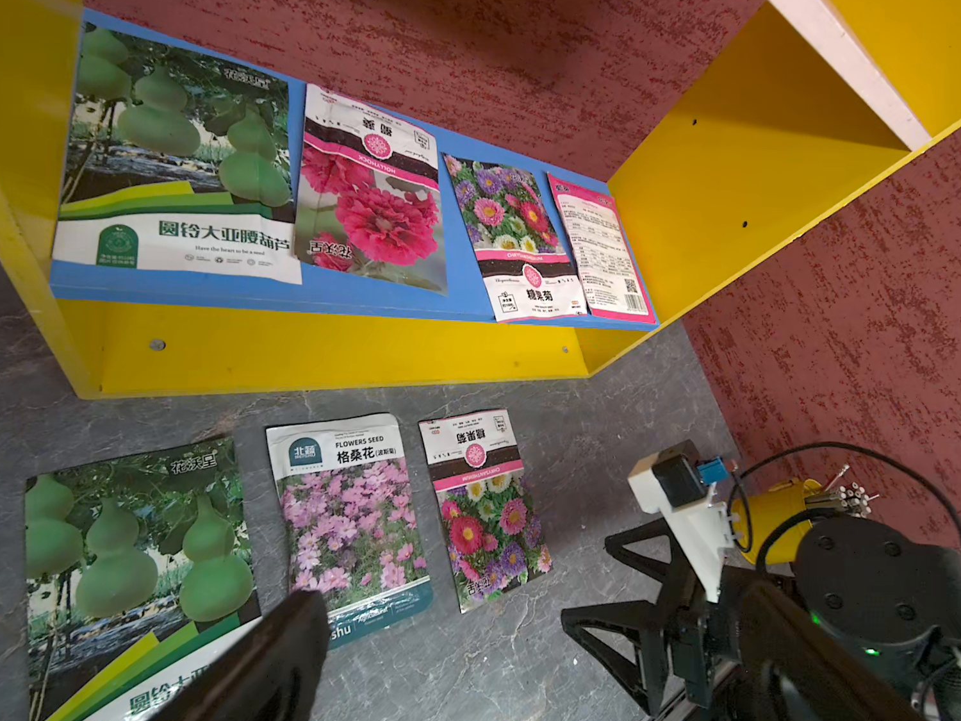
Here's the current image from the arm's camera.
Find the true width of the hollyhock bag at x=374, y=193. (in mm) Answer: It's about 111 mm across.
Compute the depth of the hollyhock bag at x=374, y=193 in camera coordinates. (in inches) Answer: Looks like 13.6 in.
